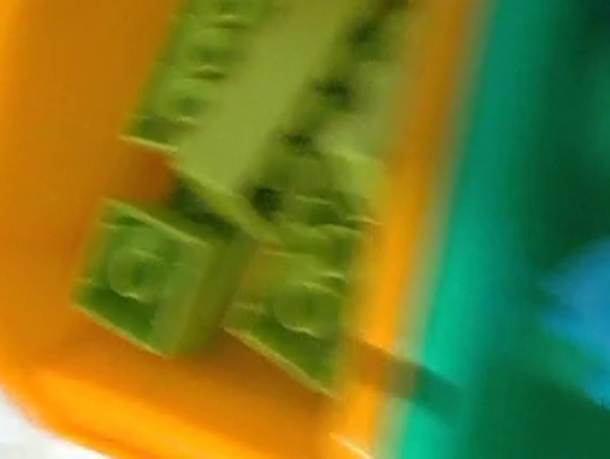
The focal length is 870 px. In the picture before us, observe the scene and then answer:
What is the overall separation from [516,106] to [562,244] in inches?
2.47

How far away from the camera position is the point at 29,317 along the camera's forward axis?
0.748ft

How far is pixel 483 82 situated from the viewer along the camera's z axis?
0.482 feet

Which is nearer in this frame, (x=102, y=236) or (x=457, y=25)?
(x=457, y=25)

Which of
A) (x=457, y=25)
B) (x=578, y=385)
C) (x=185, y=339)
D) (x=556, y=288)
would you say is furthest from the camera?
(x=185, y=339)

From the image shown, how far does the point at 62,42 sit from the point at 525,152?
4.86 inches

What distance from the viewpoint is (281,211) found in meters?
0.216

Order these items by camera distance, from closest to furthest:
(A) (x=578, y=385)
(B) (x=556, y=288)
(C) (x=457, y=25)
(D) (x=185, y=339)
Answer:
1. (C) (x=457, y=25)
2. (B) (x=556, y=288)
3. (A) (x=578, y=385)
4. (D) (x=185, y=339)

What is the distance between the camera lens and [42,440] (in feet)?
0.953

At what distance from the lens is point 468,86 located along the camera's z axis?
14.8cm

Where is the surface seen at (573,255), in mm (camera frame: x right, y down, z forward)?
(61, 6, 199)

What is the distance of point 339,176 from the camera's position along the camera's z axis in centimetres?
20.8

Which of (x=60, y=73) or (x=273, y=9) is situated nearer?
(x=60, y=73)

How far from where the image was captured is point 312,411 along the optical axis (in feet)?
0.751

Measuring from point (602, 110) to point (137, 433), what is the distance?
0.138 meters

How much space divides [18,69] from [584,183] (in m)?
0.138

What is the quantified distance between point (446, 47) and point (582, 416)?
10.2 centimetres

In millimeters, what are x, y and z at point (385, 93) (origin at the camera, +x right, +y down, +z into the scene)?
(18, -31, 195)

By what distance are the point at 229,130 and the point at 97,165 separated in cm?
4.9

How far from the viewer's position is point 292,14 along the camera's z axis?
21.1 centimetres

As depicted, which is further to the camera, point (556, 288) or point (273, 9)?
point (273, 9)

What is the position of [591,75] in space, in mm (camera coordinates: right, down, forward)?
(66, -36, 198)

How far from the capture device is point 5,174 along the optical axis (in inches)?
8.28
